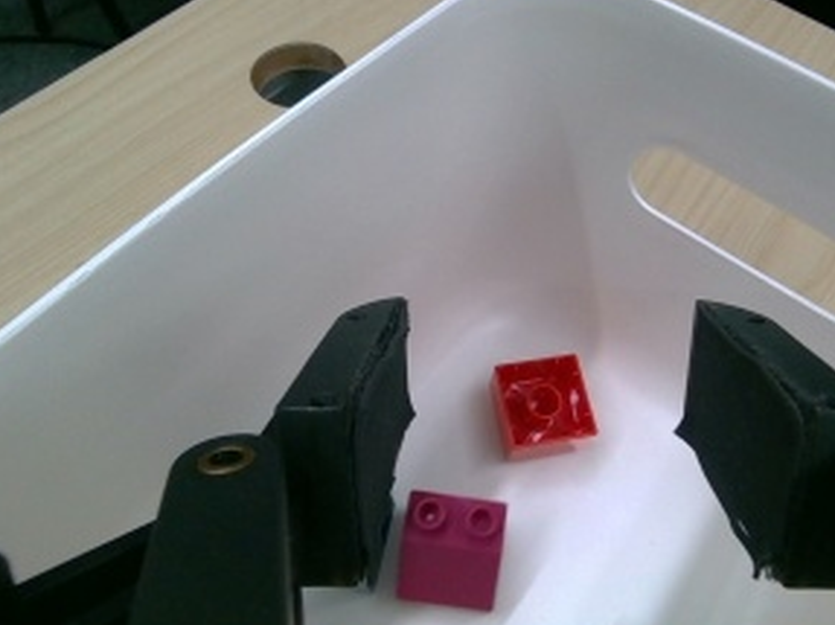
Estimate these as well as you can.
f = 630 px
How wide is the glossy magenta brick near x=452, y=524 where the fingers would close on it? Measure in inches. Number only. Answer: 1.2
